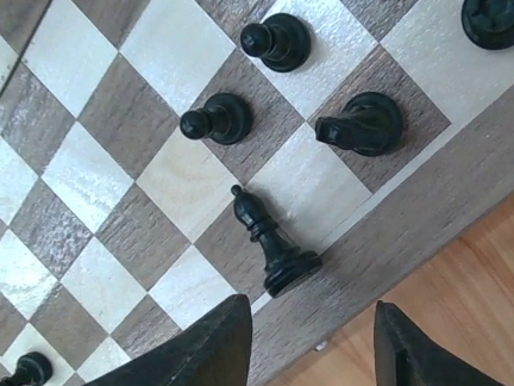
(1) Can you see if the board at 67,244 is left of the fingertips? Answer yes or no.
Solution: Yes
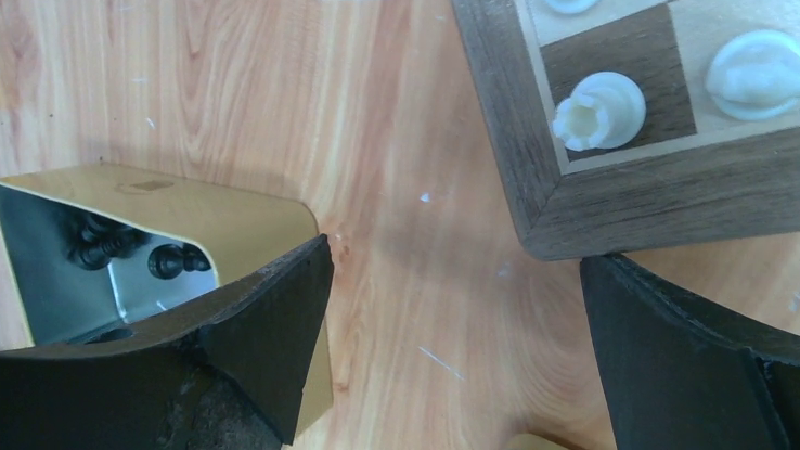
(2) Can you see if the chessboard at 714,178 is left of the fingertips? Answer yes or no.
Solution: No
